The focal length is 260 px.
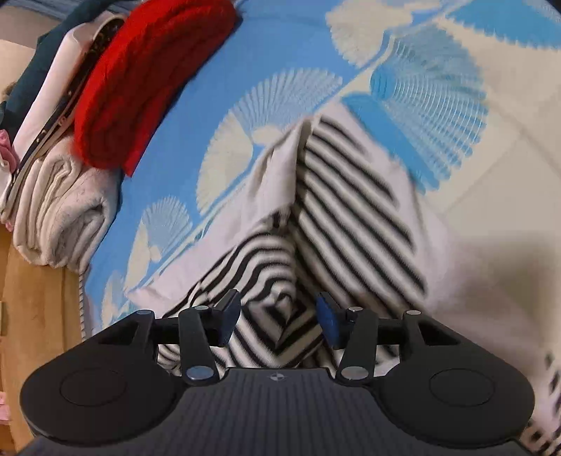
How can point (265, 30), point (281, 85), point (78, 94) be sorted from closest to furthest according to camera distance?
point (281, 85)
point (265, 30)
point (78, 94)

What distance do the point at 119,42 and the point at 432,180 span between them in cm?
70.3

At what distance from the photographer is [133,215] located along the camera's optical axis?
59.7 cm

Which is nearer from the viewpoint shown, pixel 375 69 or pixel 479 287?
pixel 479 287

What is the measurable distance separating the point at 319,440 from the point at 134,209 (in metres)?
0.688

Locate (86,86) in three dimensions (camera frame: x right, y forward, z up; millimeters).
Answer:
(-511, 469, 405)

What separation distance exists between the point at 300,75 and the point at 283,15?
0.215 metres

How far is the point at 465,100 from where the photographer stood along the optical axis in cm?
17.3

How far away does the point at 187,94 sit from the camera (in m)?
0.548

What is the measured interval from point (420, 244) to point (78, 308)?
1.221 metres

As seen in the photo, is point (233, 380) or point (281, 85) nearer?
point (233, 380)

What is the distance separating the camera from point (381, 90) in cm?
23.4

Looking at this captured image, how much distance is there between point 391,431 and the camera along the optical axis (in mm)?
38

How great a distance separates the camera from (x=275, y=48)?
1.211 feet

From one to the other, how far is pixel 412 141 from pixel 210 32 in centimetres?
56.2

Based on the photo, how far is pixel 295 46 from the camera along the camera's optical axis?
33.6 centimetres

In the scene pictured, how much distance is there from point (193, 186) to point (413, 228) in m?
0.360

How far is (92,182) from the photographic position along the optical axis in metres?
0.631

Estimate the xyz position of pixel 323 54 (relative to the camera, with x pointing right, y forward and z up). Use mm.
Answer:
(62, 296, 254)

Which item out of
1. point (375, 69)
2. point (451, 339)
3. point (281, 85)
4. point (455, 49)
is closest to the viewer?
point (451, 339)

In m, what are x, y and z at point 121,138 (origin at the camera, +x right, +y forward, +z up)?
(-0.430, 0.586, 0.273)

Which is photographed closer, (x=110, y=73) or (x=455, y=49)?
(x=455, y=49)

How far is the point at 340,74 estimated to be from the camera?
27.3cm
